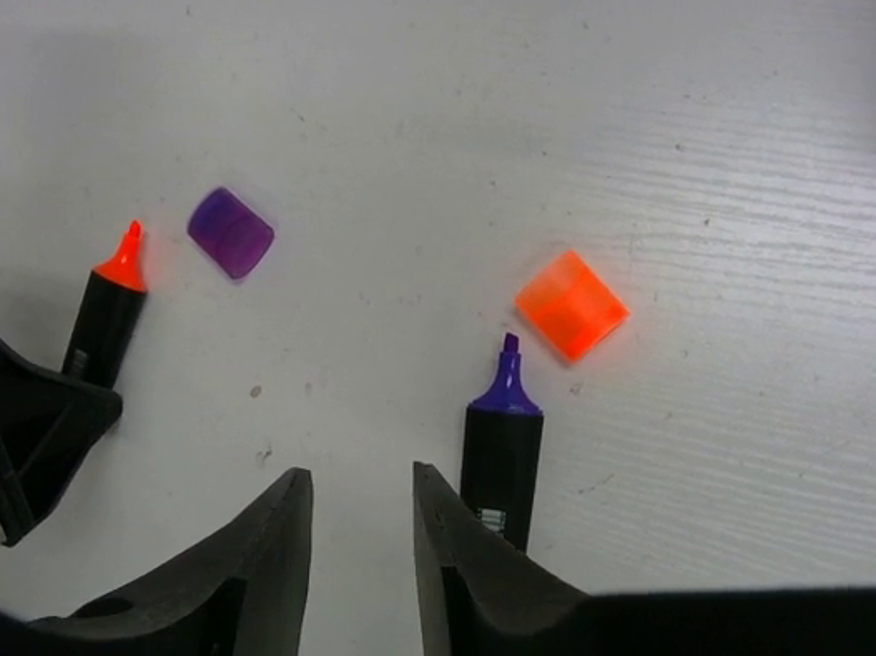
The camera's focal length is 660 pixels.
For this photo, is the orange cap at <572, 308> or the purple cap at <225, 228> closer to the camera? The closer one is the orange cap.
